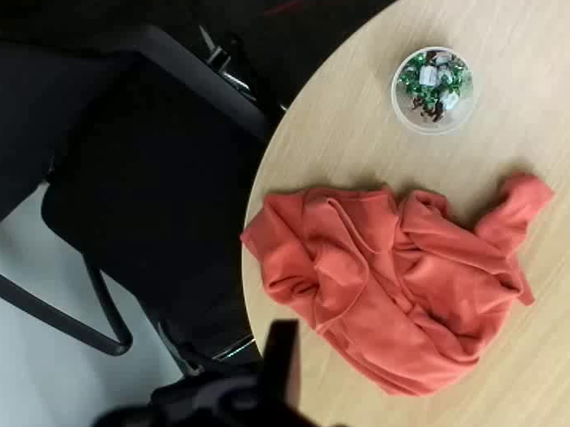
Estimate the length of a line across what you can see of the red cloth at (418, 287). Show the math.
Actual size ≈ 34.6 cm
Opposite edges: (271, 298), (526, 280)
Size in pixels = √((526 - 271)² + (298 - 280)²) = 256 px
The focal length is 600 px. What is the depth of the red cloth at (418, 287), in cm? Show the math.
Depth = focal length × actual size / size in pixels = 600 × 34.6 / 256 = 81.1 cm
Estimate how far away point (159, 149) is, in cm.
109.4
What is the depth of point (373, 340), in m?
0.827
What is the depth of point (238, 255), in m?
1.172
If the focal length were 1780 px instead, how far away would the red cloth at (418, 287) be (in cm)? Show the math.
Depth = focal length × actual size / size in pixels = 1780 × 34.6 / 256 = 240.6 cm
